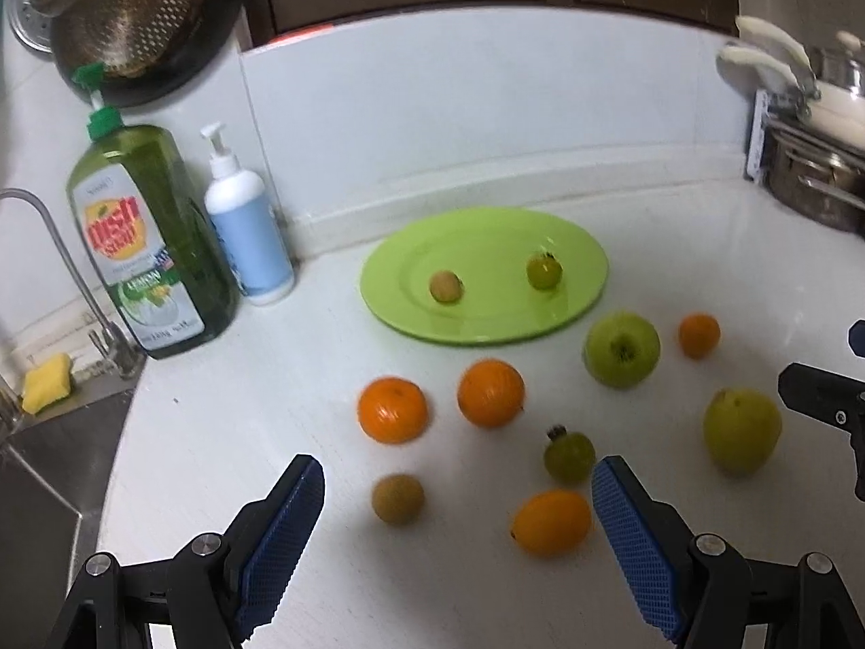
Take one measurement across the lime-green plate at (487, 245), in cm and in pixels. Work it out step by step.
Physical size: about 21.6 cm
Opposite edges: (360, 281), (607, 270)
Apparent size = sqrt((607 - 360)^2 + (281 - 270)^2) = 247 px
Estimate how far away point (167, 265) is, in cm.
29.3
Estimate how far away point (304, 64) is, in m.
0.33
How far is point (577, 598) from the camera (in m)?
0.17
